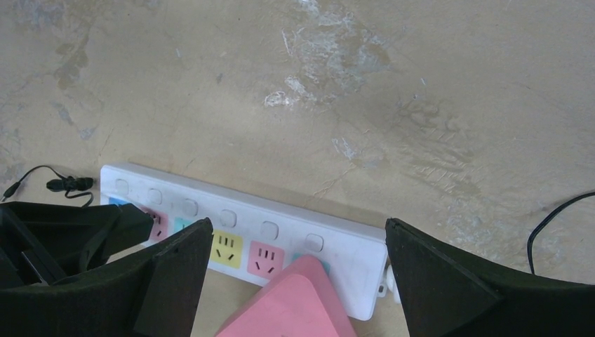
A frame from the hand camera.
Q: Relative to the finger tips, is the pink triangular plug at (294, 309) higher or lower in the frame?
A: lower
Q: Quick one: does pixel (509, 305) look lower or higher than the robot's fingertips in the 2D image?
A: lower
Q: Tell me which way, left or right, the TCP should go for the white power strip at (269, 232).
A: left
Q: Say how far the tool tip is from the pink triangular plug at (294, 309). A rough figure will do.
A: 13 centimeters
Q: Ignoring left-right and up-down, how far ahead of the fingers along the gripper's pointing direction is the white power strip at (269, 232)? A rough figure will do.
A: 7 centimeters
